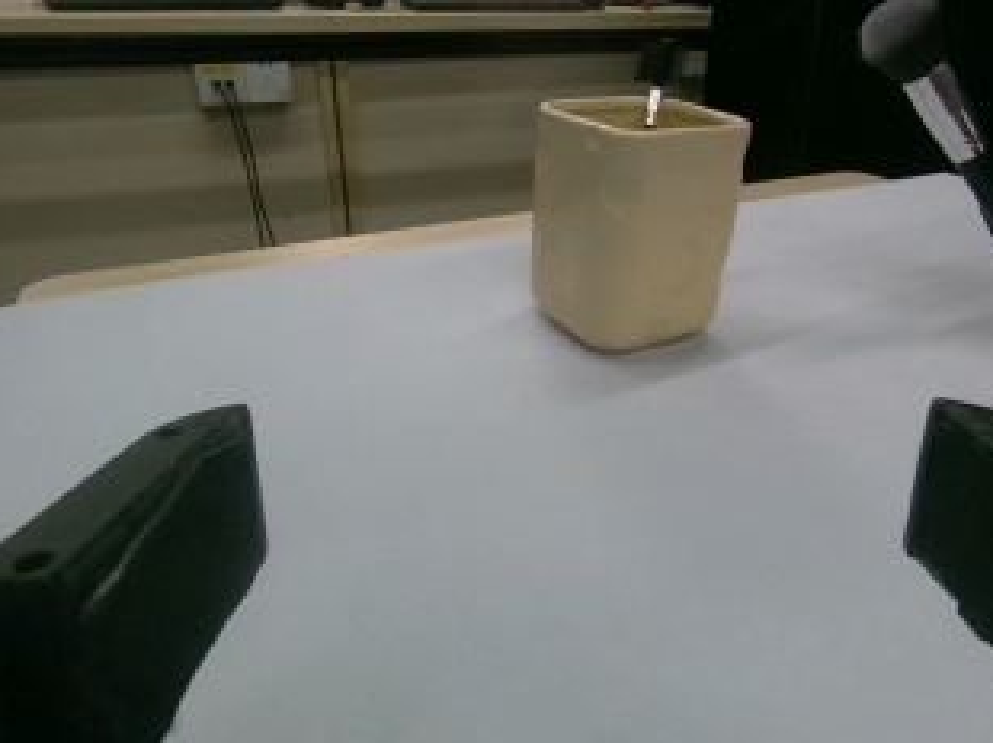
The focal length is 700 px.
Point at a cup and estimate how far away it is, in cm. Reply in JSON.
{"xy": [635, 219], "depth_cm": 30.6}
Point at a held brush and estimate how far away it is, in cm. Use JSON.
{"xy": [940, 107], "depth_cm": 34.2}
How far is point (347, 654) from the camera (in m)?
0.20
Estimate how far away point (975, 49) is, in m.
1.11
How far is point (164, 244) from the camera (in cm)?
136.8
